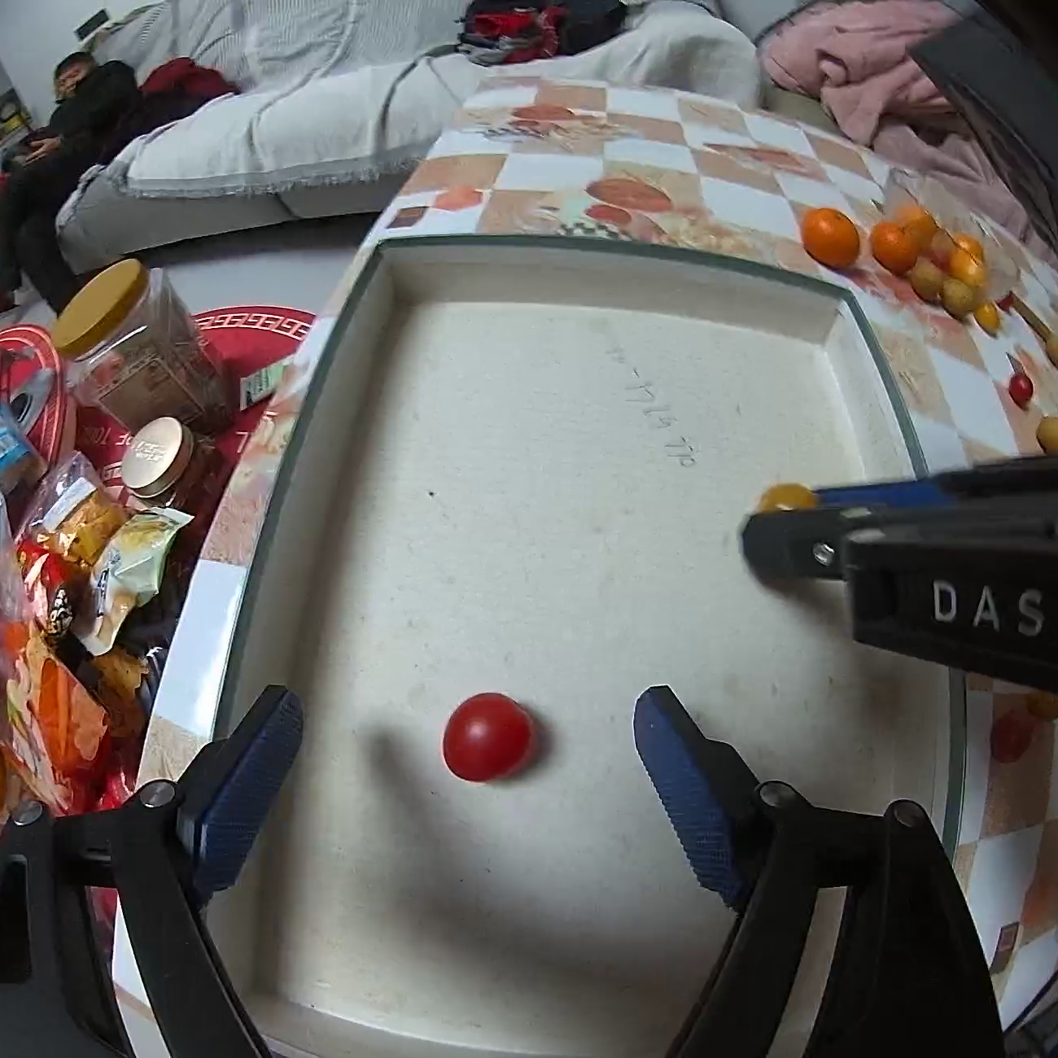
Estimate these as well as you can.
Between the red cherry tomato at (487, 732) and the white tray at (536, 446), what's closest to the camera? the red cherry tomato
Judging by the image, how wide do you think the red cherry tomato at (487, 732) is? ~2.3 cm
